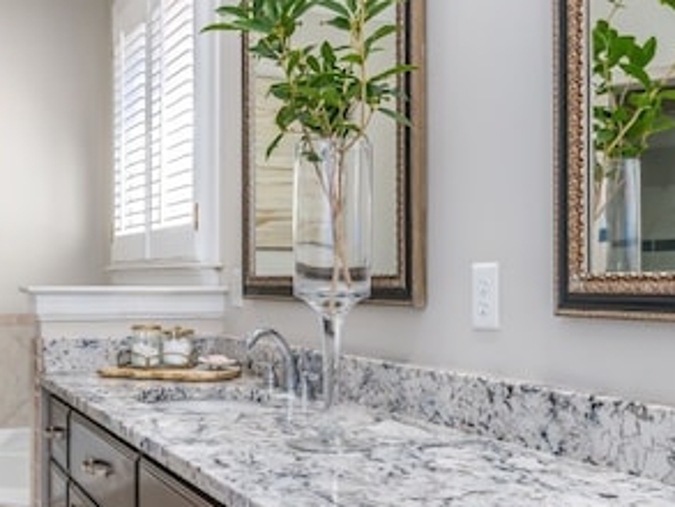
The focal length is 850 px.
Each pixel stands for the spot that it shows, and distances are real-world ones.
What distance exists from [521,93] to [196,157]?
158 cm

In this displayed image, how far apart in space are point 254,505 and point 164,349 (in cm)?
145

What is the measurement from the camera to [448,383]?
1587 mm

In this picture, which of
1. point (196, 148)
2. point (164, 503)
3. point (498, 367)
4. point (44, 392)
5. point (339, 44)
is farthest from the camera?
point (196, 148)

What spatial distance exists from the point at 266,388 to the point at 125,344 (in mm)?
617

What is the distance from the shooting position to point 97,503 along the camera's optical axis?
68.1 inches

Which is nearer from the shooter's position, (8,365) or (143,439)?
(143,439)

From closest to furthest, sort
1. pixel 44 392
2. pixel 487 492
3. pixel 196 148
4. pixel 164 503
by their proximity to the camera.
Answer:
1. pixel 487 492
2. pixel 164 503
3. pixel 44 392
4. pixel 196 148

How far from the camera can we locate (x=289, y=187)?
240 centimetres

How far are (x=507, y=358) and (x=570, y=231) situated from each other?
0.90 feet

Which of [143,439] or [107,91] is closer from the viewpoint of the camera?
[143,439]

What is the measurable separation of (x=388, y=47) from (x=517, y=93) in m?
0.40

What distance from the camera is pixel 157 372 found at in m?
2.25

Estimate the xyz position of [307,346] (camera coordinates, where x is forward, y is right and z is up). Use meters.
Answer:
(2.18, -0.08, -0.24)

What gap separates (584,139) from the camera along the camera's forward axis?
1.36m

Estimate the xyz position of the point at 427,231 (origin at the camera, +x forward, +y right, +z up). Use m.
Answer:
(1.74, 0.18, 0.04)

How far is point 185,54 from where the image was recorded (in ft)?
9.74

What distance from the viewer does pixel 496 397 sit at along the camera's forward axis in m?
1.46

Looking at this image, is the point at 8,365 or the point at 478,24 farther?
the point at 8,365

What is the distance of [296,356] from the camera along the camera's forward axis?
2.15m

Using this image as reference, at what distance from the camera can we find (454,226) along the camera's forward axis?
167 cm

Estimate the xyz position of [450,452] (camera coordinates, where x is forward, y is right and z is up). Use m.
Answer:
(1.32, 0.17, -0.31)

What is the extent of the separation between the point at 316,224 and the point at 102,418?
0.59 m
